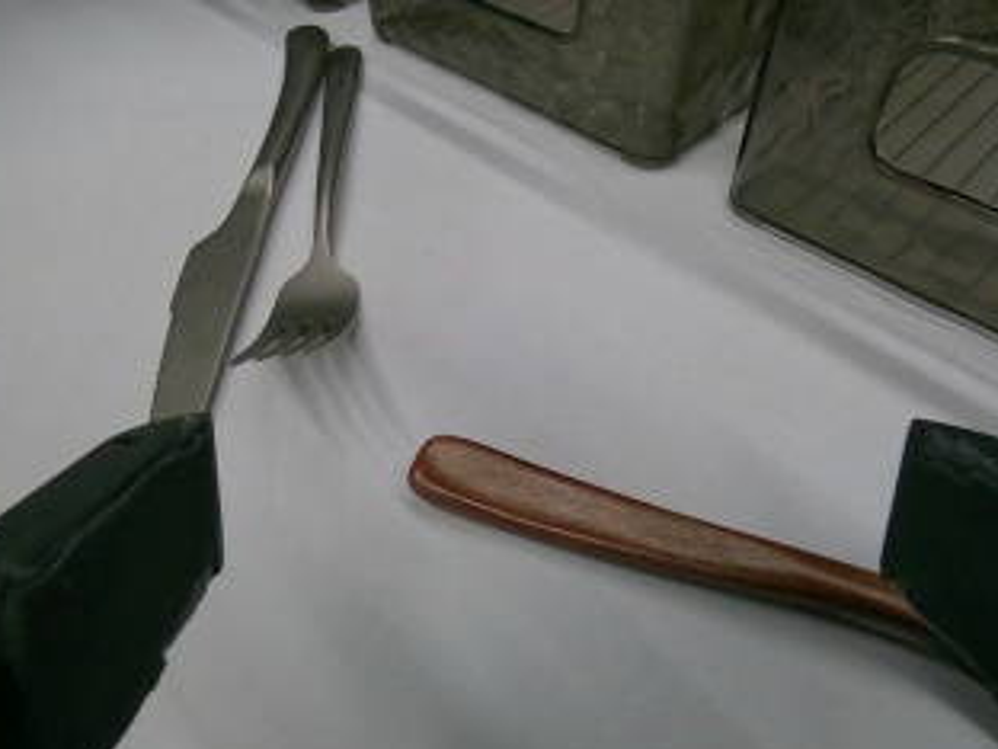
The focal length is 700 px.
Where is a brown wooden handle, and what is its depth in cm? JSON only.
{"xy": [478, 481], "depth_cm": 14.8}
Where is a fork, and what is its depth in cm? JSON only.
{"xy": [311, 318], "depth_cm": 18.4}
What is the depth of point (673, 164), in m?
0.223
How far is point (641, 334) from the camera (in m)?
0.178
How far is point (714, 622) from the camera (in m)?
0.131
